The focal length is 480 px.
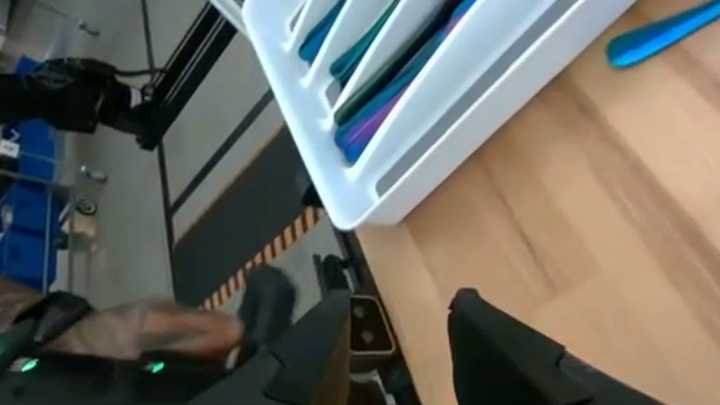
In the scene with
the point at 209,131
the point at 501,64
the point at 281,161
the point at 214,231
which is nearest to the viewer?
the point at 501,64

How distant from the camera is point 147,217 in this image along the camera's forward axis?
2.704 metres

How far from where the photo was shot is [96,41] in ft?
13.291

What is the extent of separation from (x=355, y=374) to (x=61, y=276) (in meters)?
3.291

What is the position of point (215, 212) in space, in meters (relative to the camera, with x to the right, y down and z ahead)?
(-0.661, 0.049, 2.171)

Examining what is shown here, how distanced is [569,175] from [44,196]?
3.651 metres

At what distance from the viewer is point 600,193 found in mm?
259

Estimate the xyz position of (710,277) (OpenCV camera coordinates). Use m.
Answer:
(0.160, 0.034, 0.217)

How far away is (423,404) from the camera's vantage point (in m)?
0.301

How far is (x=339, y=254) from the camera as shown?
381 millimetres

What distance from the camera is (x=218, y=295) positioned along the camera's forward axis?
2004 mm

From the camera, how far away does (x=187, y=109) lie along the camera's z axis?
264.2cm

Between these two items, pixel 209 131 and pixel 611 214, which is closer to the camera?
pixel 611 214

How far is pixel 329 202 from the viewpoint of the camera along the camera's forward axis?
1.096 ft

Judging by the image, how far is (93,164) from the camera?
3.556m

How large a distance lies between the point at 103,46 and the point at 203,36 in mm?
3875

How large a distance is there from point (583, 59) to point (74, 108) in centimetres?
57.6

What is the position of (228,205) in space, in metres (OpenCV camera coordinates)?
(-0.584, 0.015, 2.116)

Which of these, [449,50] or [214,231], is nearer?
[449,50]

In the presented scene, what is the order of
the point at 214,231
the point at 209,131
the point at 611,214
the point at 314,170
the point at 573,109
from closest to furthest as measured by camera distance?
the point at 611,214
the point at 573,109
the point at 314,170
the point at 214,231
the point at 209,131

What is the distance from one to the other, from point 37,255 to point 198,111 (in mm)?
1449

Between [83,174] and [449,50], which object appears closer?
[449,50]

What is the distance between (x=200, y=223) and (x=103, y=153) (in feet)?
5.611
